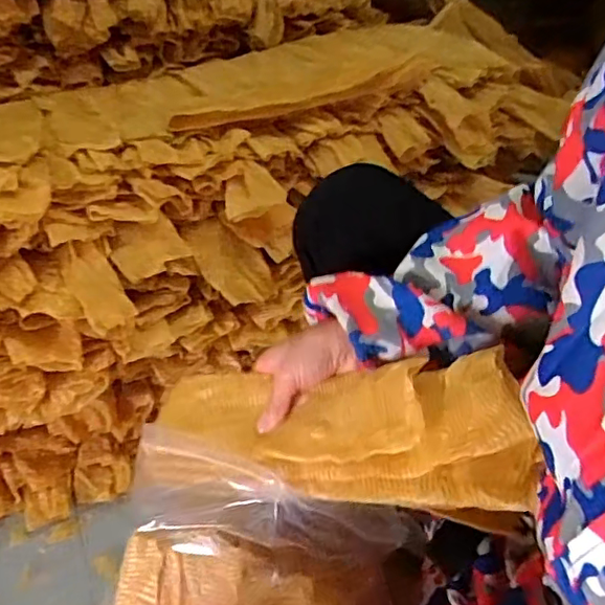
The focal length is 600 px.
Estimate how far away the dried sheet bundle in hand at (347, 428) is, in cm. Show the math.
Edge pixels: (156, 426), (518, 390)
True span ≈ 27.7 cm
Span in the image = √((518 - 156)² + (426 - 390)²) = 364 px
Depth = focal length × true span / span in the image = 600 × 27.7 / 364 = 45.7 cm
